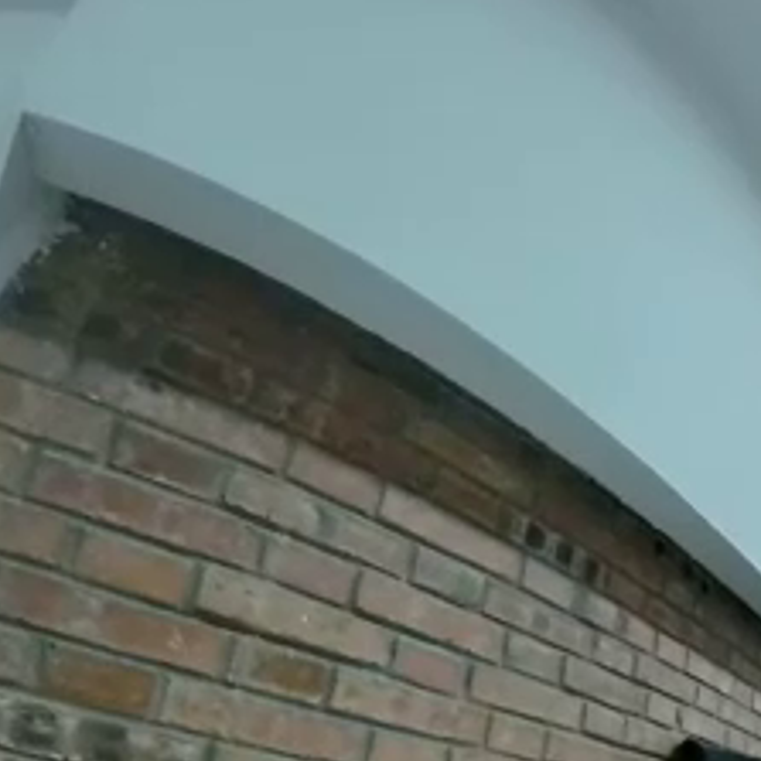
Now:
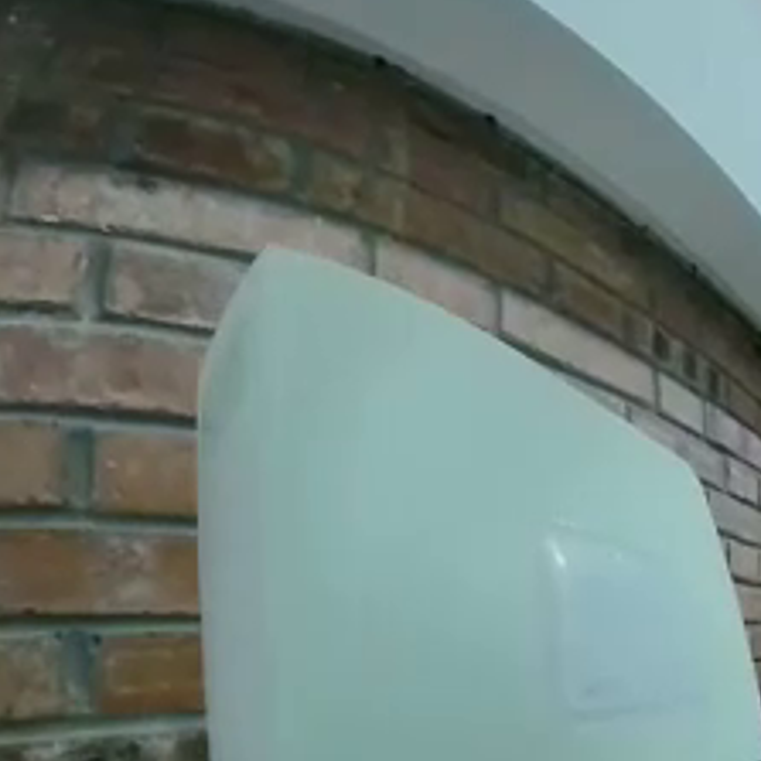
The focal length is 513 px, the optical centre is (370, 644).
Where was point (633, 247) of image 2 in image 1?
[527, 458]
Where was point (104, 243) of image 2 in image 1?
[121, 420]
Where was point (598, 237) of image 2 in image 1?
[492, 449]
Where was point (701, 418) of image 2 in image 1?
[570, 597]
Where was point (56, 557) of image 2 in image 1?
[44, 594]
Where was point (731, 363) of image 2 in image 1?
[619, 556]
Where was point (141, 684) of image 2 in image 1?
[69, 680]
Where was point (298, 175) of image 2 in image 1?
[253, 394]
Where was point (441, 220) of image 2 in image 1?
[351, 432]
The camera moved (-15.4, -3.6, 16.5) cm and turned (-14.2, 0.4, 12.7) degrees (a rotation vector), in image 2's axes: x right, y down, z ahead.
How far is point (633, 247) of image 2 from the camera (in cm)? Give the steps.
In image 1: (527, 458)
Lens distortion: too large to triangulate
Estimated depth ≈ 45.5 cm
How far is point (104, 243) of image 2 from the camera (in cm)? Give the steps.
In image 1: (121, 420)
Lens distortion: too large to triangulate
Estimated depth ≈ 23.7 cm
